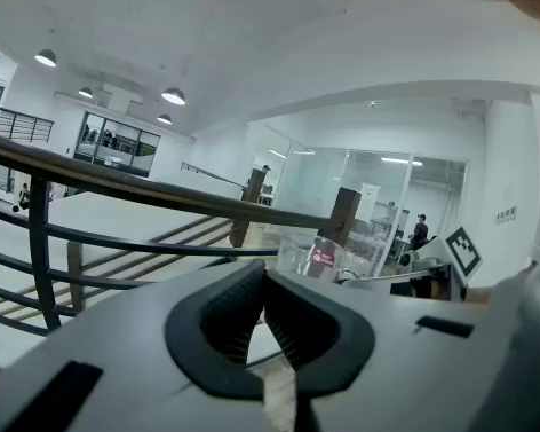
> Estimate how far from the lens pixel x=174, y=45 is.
around 2.06 meters
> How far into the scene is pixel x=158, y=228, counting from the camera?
around 1.79 meters
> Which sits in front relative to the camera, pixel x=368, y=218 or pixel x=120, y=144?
pixel x=368, y=218
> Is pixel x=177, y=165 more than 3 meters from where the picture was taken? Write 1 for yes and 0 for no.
1
